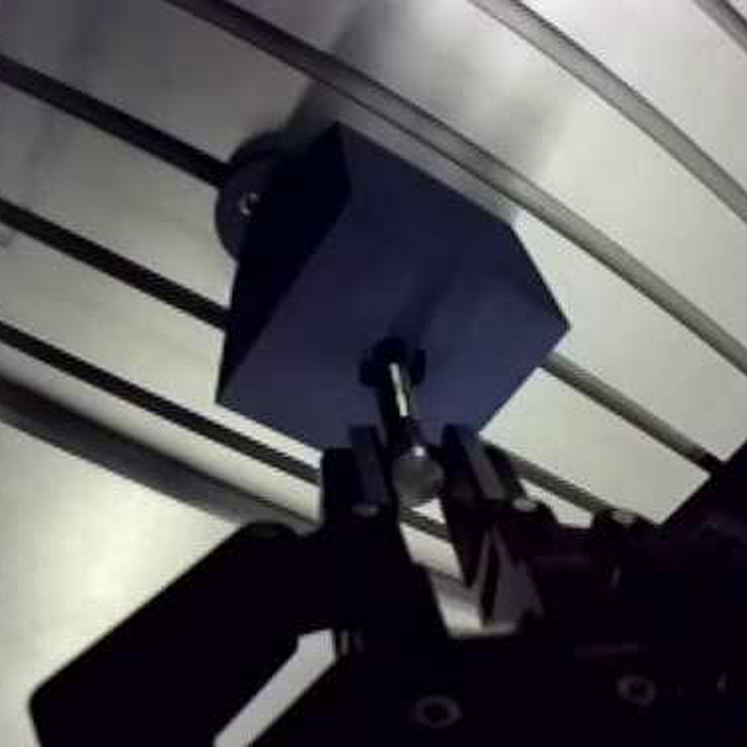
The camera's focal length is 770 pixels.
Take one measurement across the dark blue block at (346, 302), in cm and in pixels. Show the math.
Real span ≈ 9.8 cm
Edges: (244, 243), (509, 397)
Span in the image = √((509 - 244)² + (397 - 243)²) = 306 px
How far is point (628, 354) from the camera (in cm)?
29.0
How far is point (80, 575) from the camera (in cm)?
35.7
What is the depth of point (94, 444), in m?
0.317
